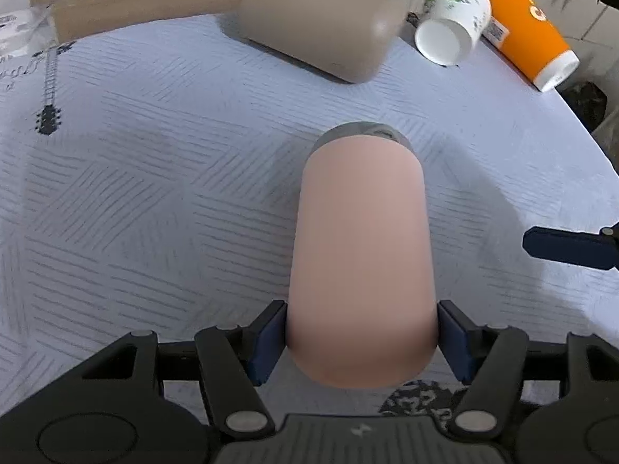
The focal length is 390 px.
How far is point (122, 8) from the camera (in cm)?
43.5
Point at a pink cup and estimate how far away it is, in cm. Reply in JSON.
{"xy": [361, 255], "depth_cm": 13.8}
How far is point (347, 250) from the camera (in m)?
0.140
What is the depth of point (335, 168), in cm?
16.6
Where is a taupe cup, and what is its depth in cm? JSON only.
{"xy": [317, 22], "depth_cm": 23.4}
